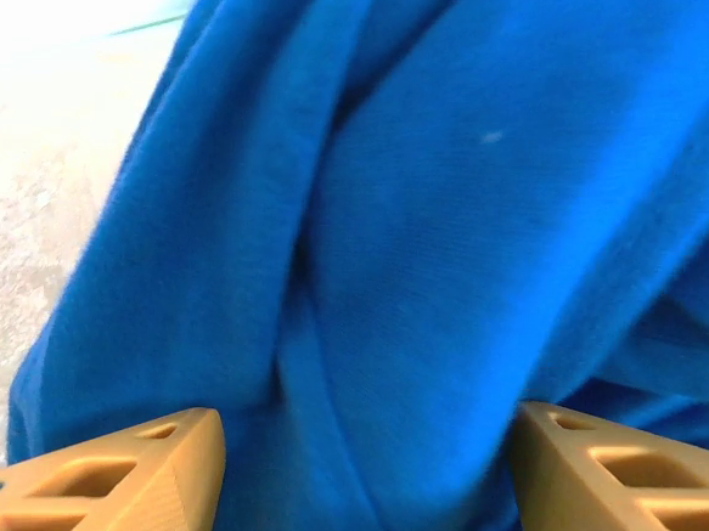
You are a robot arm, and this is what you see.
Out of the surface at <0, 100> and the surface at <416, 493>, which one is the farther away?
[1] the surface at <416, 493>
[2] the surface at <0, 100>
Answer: [2]
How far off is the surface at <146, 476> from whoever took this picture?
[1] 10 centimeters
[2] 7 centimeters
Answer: [2]
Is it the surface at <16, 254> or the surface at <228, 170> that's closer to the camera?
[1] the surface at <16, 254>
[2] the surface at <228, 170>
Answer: [2]
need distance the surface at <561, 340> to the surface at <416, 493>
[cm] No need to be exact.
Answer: 3 centimeters
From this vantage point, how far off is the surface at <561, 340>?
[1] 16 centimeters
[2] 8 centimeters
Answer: [2]
